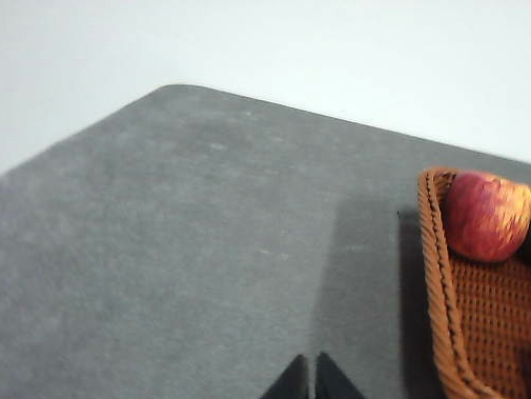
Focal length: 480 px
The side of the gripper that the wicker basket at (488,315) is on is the right.
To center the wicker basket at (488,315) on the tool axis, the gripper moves 4.9in to the right and 3.6in down.
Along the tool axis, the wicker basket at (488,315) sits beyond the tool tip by 7.9in.
